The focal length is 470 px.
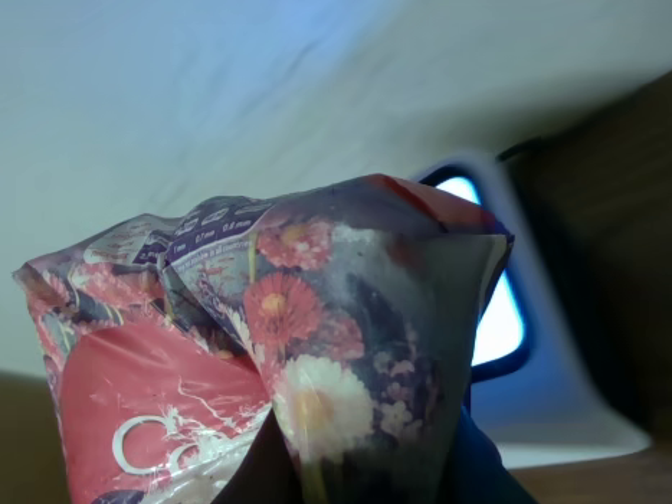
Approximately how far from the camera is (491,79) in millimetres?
228

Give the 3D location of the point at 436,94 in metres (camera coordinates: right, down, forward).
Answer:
(0.052, -0.081, 0.237)

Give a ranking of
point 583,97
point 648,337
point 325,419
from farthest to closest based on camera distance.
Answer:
point 583,97 → point 648,337 → point 325,419

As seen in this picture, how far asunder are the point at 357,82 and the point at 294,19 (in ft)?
0.143

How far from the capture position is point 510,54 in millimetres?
215

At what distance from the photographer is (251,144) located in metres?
0.273

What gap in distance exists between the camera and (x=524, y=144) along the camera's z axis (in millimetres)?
265

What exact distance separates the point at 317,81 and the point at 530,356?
0.531 feet

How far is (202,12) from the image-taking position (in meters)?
0.206

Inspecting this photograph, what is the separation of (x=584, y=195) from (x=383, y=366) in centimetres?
21.8

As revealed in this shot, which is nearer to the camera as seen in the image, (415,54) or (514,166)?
(415,54)

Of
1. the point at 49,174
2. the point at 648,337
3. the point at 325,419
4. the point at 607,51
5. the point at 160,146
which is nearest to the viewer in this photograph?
the point at 325,419

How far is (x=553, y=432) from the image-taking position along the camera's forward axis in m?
0.161

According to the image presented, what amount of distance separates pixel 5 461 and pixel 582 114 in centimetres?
87.4

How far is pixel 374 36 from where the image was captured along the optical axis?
0.211m

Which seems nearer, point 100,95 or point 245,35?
point 245,35

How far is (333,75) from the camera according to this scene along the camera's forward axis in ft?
0.756

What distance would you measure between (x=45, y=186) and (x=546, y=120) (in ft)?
1.042

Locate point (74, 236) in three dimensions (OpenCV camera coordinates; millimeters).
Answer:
(-203, -12, 369)

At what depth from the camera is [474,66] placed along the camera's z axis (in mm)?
222

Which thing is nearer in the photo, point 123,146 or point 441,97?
point 441,97

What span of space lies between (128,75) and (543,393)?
23.7 centimetres

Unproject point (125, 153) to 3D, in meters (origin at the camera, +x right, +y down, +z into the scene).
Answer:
(-0.127, -0.060, 0.286)
